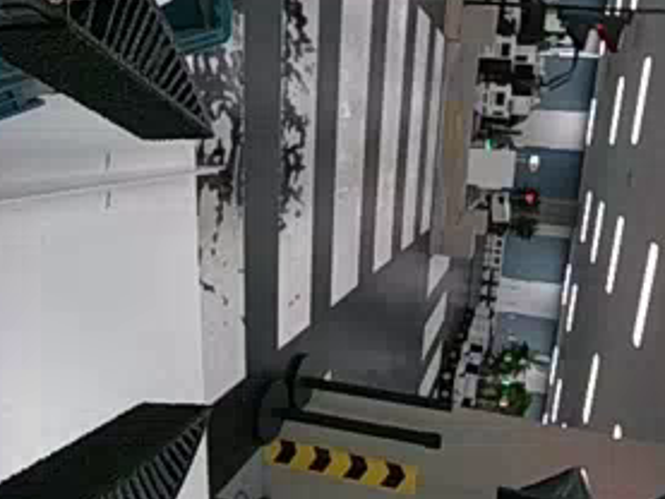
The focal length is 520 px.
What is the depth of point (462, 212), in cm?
767.7
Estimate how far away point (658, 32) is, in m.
7.227
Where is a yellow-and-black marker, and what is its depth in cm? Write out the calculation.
Position in the image: (373, 471)
Opposite edges: (268, 448), (416, 482)
Apparent size = sqrt((416 - 268)**2 + (482 - 448)**2) = 152 px
Real size ~ 77.2 cm
Depth = focal length * real size / apparent size = 520 * 77.2 / 152 = 264.1 cm
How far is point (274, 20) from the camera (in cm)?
223.0
